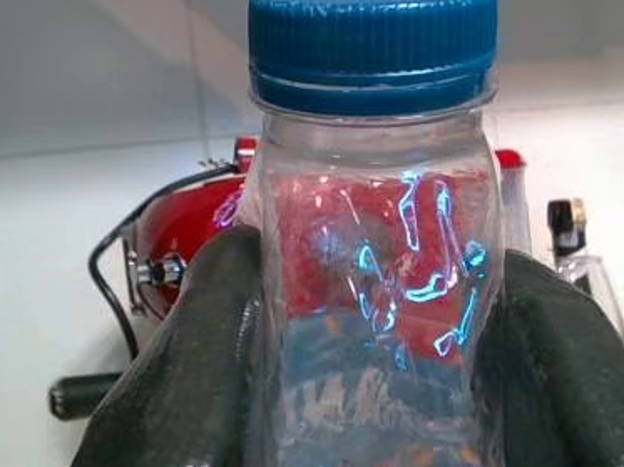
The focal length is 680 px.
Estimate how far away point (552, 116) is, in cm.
67.8
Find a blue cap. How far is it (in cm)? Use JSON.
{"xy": [373, 39], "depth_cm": 6.7}
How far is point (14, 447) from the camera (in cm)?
52.8
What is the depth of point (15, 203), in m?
0.536
